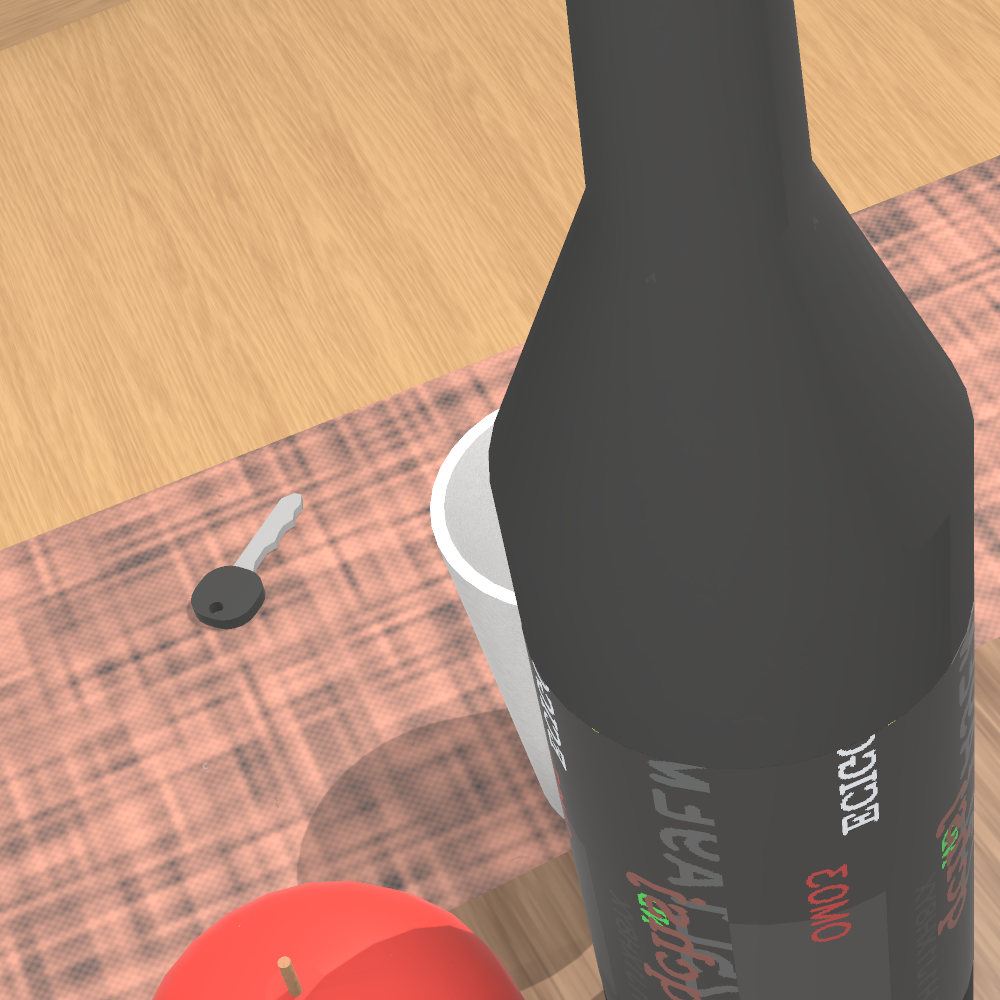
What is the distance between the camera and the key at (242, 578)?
Approximately 603mm
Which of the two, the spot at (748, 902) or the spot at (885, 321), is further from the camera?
The spot at (748, 902)
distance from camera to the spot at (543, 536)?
Approximately 342mm
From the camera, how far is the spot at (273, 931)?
Approximately 440mm
